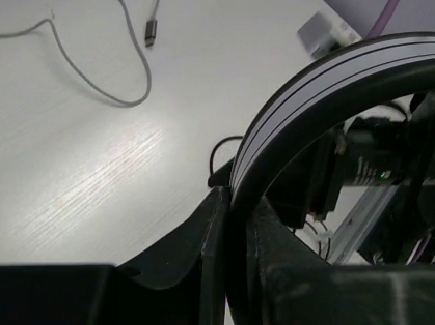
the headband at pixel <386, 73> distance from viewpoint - 9.5 centimetres.
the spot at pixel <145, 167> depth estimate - 54.2 centimetres.
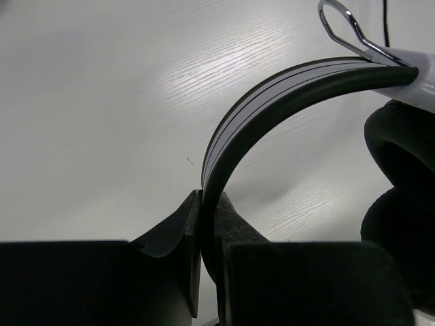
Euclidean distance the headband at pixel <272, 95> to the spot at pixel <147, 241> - 7.4 centimetres.
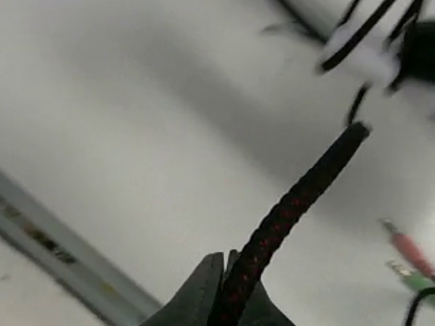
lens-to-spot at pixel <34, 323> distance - 38.5 centimetres.
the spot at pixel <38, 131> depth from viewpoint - 41.6 centimetres.
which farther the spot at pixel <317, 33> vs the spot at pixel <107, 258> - The spot at pixel <107, 258>.
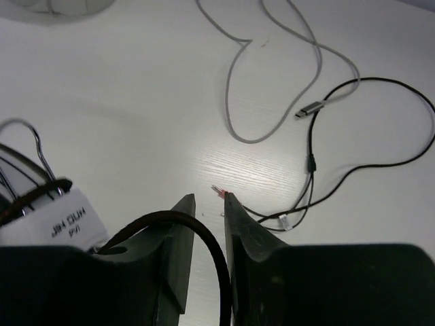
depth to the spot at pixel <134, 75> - 40.8 centimetres.
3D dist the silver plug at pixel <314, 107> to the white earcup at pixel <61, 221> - 39.1 centimetres.
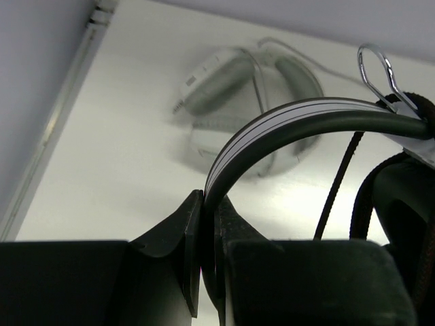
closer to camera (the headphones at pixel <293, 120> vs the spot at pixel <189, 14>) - The headphones at pixel <293, 120>.
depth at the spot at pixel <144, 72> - 44.6 centimetres.
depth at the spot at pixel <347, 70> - 43.3 centimetres.
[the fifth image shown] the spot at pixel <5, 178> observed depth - 42.9 centimetres.
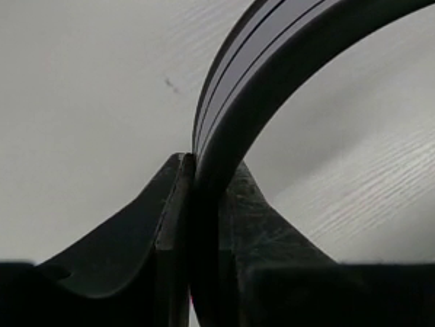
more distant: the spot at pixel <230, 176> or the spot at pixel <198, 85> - The spot at pixel <198, 85>.
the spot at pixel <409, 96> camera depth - 36.8 centimetres.
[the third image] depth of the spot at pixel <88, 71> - 42.2 centimetres.
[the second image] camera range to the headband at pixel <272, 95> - 11.0 centimetres.
